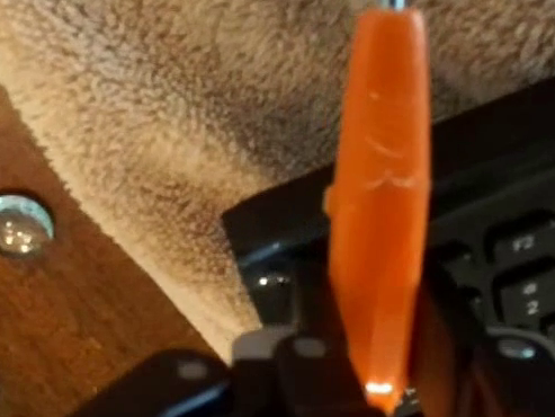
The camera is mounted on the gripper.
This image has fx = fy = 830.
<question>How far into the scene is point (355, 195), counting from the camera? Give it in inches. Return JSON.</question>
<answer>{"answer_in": 6.0}</answer>
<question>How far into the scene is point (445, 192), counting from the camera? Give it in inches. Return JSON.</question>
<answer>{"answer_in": 6.9}</answer>
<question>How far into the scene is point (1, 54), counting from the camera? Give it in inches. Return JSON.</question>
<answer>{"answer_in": 6.6}</answer>
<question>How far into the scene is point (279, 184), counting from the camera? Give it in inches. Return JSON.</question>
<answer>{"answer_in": 7.8}</answer>
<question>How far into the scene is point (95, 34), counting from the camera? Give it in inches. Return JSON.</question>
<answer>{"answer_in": 6.6}</answer>
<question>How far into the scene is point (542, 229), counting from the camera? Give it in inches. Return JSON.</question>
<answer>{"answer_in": 7.1}</answer>
